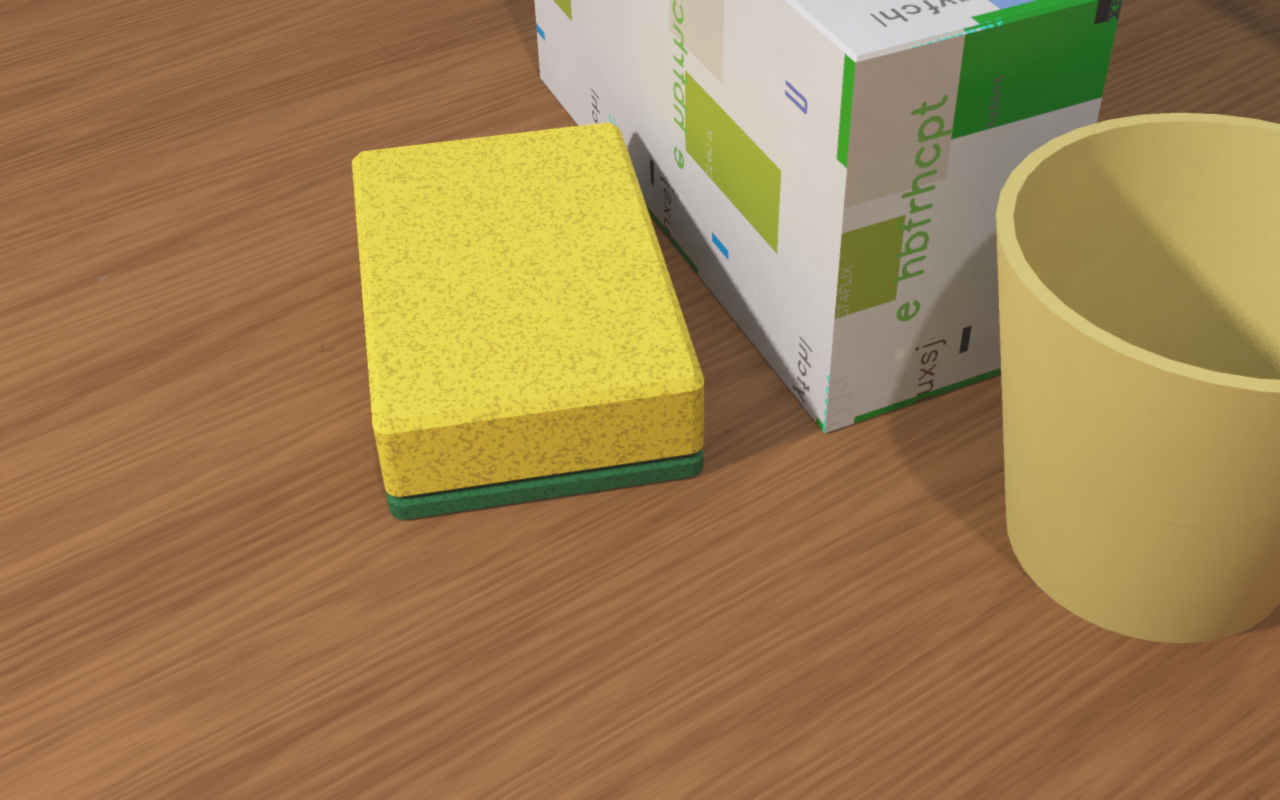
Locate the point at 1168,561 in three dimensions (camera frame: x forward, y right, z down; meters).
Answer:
(0.269, 0.095, 0.029)

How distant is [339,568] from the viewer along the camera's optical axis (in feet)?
1.01

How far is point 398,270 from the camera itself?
338mm

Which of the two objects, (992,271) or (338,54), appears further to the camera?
(338,54)

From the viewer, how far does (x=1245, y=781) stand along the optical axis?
0.27 metres

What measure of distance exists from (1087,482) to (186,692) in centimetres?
17.3

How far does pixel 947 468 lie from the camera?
32.6 centimetres

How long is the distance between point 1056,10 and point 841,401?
0.09 m

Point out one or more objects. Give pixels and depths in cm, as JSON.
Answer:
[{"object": "cup", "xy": [1120, 423], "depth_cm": 24.9}]

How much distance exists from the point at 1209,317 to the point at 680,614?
0.12m

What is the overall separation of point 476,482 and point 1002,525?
0.11 metres

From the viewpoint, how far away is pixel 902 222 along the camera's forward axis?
0.994ft

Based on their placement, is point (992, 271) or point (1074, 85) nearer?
point (1074, 85)

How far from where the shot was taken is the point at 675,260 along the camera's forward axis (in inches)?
15.16

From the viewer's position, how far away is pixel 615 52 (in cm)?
38.7

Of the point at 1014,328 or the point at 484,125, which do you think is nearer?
the point at 1014,328

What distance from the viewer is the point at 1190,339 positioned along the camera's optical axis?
31.2 centimetres

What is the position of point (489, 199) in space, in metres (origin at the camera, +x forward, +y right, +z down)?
(0.358, -0.036, -0.048)
